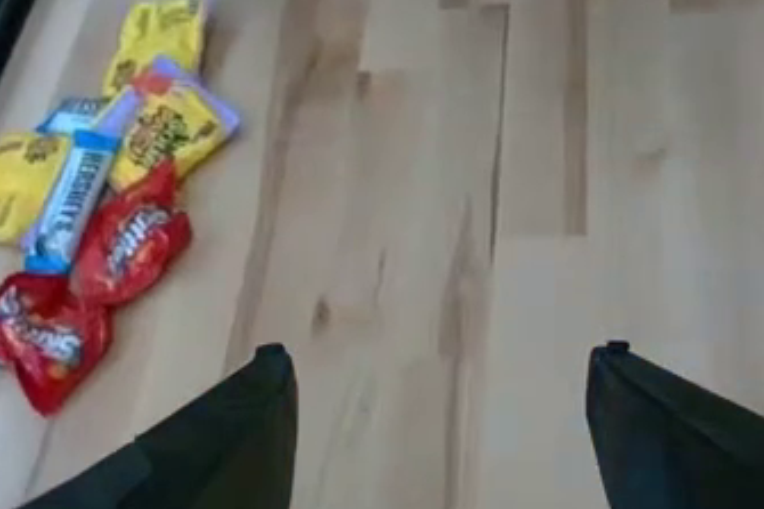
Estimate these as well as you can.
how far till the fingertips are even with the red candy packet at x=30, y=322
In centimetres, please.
Roughly 26 centimetres ahead of the tips.

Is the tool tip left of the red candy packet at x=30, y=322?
No

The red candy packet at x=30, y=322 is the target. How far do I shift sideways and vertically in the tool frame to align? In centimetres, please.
Go 20 centimetres to the left and 11 centimetres down.

